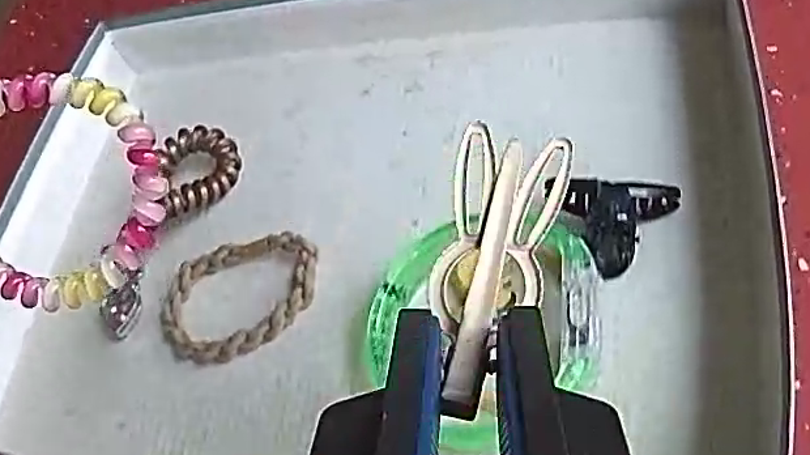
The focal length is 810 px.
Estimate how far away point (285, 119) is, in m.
0.330
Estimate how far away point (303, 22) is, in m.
0.345
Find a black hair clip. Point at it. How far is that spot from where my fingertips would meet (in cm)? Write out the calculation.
Where the fingertips would meet: at (466, 354), depth ~ 12.9 cm
Black hair clip: at (609, 211), depth ~ 24.4 cm
Forward = object depth - fingertip depth = 24.4 - 12.9 = 11.5 cm
Right of the fingertips ~ 4.5 cm
Down from the fingertips ~ -1.2 cm
Total distance = sqrt(forward**2 + right**2 + down**2) = sqrt(11.5**2 + 4.5**2 + (-1.2)**2) = 12.4 cm
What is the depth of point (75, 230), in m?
0.325
